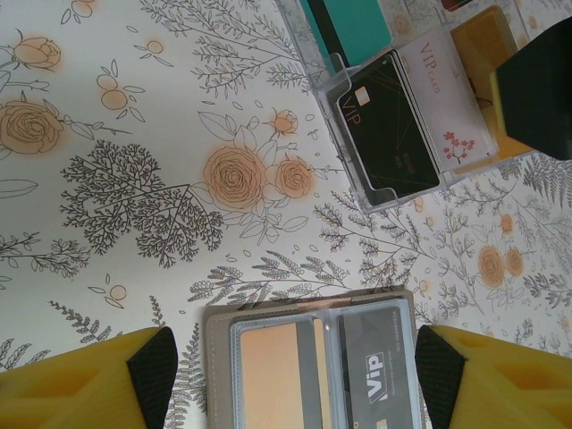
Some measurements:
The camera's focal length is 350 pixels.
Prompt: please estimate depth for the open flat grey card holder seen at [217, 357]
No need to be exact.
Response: 19 cm

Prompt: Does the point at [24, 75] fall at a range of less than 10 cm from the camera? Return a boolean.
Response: False

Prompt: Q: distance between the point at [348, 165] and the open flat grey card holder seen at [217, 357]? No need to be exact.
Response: 16 cm

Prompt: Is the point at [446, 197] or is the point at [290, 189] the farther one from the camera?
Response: The point at [446, 197]

